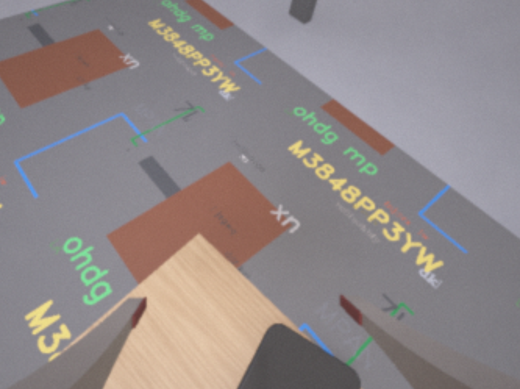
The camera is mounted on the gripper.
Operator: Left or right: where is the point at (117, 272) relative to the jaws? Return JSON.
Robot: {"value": "left"}
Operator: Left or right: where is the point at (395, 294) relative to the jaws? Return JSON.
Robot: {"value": "right"}
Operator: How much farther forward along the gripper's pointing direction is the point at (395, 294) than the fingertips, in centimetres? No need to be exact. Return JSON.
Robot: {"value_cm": 11}
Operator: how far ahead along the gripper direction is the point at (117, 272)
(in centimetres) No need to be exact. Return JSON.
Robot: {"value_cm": 11}
